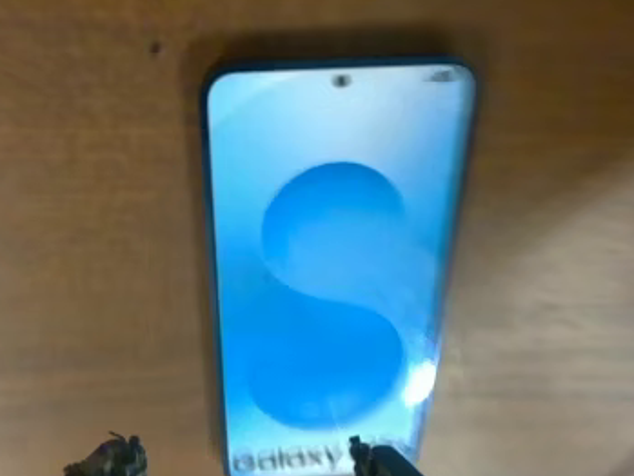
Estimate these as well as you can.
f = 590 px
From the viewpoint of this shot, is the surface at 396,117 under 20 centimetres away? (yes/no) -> Yes
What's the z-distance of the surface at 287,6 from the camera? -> 15.4 centimetres
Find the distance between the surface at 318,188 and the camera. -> 16.9 centimetres
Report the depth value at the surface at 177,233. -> 17.6 centimetres
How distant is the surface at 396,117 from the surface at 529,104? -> 4.5 centimetres
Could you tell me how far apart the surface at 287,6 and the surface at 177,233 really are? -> 7.1 centimetres
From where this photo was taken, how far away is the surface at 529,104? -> 18.2 centimetres
